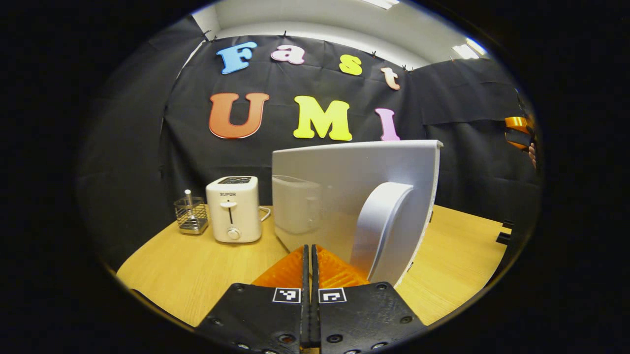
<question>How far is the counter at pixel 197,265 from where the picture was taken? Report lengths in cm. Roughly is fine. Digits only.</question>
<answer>19</answer>
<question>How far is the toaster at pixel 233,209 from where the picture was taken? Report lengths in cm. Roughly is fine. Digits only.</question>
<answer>29</answer>
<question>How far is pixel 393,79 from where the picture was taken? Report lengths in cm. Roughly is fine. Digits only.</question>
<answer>89</answer>
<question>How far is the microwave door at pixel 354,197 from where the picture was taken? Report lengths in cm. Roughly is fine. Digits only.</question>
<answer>14</answer>
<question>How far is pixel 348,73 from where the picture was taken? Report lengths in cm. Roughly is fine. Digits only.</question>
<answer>81</answer>
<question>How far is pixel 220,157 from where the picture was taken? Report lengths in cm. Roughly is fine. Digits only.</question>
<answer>64</answer>
